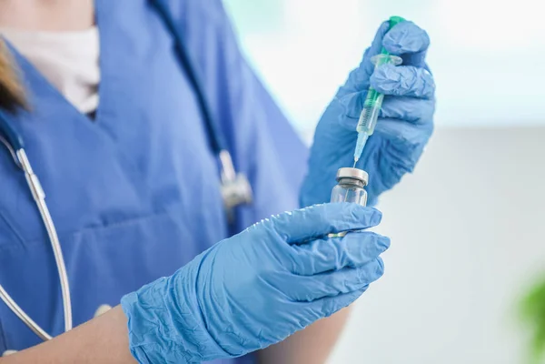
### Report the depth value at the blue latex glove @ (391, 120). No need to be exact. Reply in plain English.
Approximately 663 mm.

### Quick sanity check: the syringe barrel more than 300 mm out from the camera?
Yes.

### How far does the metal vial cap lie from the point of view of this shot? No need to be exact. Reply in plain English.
Roughly 569 mm.

